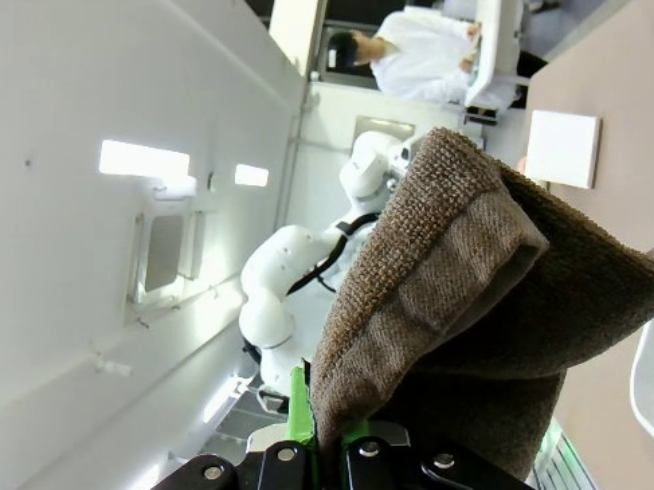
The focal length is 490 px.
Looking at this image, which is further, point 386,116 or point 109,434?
point 386,116

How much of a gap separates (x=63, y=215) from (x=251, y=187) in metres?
2.447

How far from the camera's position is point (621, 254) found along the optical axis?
0.103m

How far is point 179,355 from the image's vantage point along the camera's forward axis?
359.5 centimetres

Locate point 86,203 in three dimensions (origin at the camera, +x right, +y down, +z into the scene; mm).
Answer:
(-1216, -213, 2283)

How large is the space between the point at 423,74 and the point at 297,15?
3.580m

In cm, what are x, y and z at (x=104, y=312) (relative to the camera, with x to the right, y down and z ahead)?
(-125.1, 37.8, 255.4)

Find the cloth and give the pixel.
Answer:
[482,281]

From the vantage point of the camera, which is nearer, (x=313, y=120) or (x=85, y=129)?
(x=85, y=129)

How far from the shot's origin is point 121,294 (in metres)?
2.722

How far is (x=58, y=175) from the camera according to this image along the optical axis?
2.037 meters

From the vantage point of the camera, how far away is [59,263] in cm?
214.6

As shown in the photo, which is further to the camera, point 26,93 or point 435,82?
point 435,82

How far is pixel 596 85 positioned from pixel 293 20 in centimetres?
518.0

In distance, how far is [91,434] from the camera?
8.341ft

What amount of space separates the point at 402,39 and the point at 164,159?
5.316 ft

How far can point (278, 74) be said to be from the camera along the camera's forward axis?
14.932 feet

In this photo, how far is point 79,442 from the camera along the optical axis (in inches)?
95.68
